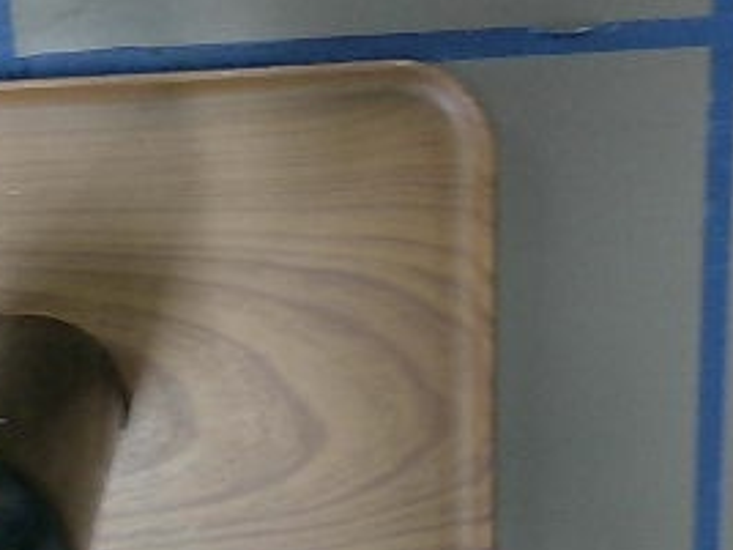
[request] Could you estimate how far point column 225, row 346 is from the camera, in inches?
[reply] 17.5 inches from the camera.
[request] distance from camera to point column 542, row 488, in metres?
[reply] 0.468 metres, roughly.
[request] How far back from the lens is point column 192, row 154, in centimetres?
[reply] Close to 43.1 centimetres.
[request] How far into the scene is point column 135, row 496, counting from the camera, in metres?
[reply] Looks like 0.452 metres.
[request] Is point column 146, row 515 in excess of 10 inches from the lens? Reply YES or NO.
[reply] YES
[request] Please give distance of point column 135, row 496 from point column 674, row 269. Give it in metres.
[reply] They're about 0.208 metres apart.
